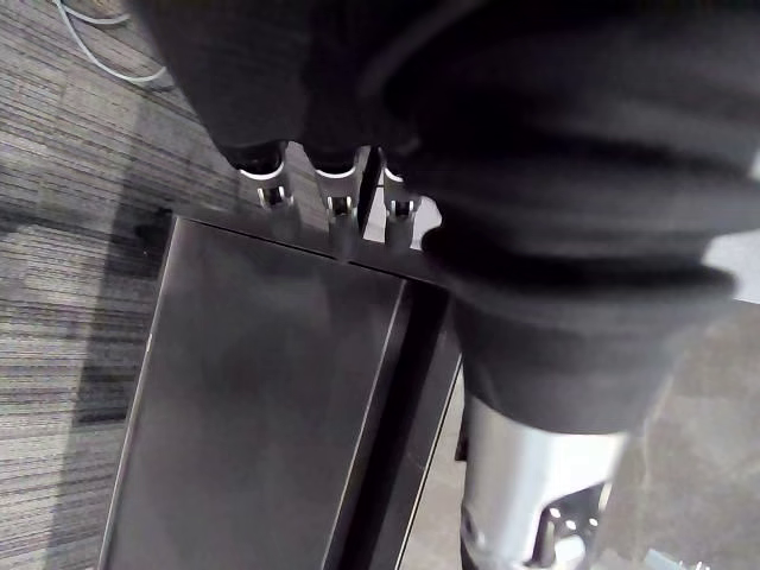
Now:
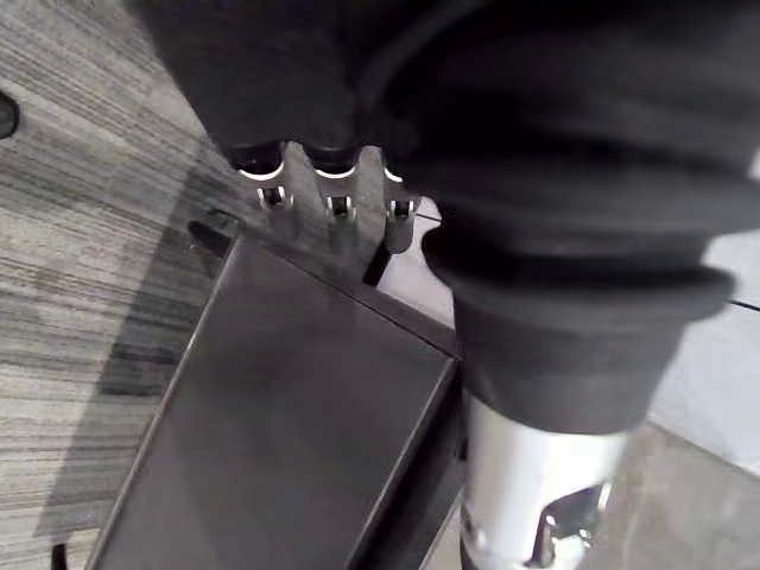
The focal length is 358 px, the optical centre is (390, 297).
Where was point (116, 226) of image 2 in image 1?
[57, 241]
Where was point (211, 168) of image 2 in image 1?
[149, 165]
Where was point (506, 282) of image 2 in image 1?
on the gripper
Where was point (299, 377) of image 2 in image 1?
[249, 347]
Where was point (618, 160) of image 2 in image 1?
on the gripper
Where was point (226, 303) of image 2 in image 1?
[173, 293]
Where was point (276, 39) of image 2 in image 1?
on the gripper
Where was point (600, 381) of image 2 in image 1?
on the gripper
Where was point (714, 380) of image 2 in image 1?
hidden
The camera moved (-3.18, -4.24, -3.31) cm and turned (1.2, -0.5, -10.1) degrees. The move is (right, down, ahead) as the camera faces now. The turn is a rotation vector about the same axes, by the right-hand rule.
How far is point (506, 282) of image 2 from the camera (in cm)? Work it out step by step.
Match in image 1: it moves with the camera, so can't triangulate
Estimated depth ≈ 5.5 cm
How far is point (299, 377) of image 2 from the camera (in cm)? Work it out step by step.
Match in image 1: (249, 347)
Lens distortion: small
With the camera's turn undone = (249, 347) rotated by (-1.2, 0.5, 10.1) degrees = (245, 329)
Parallax in x = 245 − 299 = -54 px
Pixels from centre = 245 − 390 = -145 px
Depth = (focal length × move right − pixels from centre × move ahead) / parallax = (358 × (-3.18) − (-145) × (-3.31)) / (-54) = (-1138.44 − 479.95) / (-54) = -1618.39 / (-54) = 30.0 cm
